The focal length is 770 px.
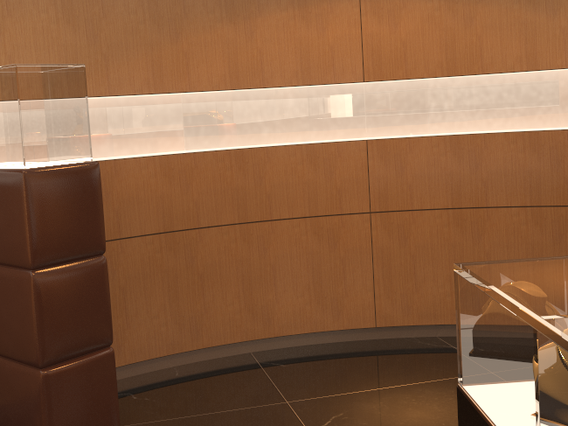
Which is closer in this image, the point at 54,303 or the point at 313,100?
the point at 54,303

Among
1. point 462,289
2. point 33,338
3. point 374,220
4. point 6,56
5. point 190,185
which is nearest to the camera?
point 462,289

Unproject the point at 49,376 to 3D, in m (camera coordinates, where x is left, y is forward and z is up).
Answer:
(1.14, 3.77, -0.80)

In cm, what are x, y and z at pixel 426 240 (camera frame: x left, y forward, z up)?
(-100, 555, -20)

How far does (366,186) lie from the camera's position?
18.0 ft

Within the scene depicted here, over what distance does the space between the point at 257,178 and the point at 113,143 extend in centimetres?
104

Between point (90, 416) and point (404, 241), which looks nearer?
point (90, 416)

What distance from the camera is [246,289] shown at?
5.42m

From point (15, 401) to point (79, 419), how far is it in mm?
336

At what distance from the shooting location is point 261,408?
14.9 ft

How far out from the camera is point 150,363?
206 inches

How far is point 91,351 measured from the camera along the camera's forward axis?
3.98m

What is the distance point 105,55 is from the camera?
4.81 m

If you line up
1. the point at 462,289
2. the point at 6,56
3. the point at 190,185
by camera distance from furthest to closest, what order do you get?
the point at 190,185 > the point at 6,56 > the point at 462,289

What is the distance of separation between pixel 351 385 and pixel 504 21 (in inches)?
103

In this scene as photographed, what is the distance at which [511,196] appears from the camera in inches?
213

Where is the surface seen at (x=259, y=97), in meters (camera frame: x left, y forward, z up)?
(0.17, 5.29, 0.79)

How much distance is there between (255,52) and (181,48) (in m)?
0.52

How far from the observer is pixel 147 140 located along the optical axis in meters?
5.02

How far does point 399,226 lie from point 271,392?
155cm

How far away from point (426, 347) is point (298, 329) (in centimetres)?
90

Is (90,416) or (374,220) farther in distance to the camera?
(374,220)

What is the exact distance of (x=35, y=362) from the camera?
3764mm
